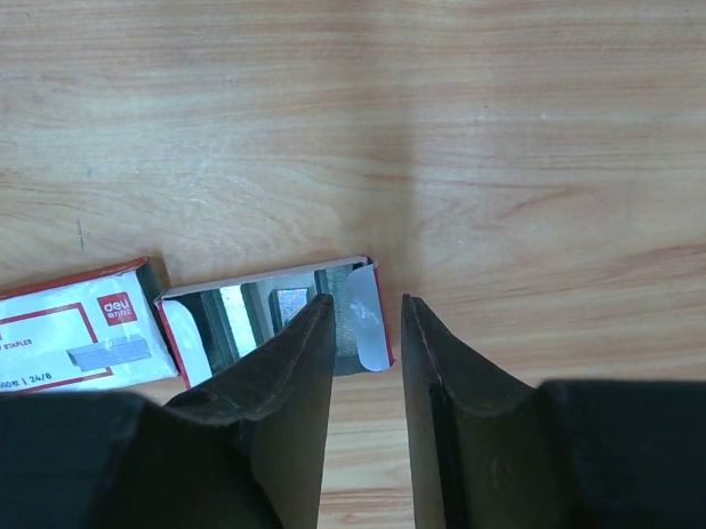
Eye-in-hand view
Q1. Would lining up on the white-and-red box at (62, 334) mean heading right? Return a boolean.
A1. false

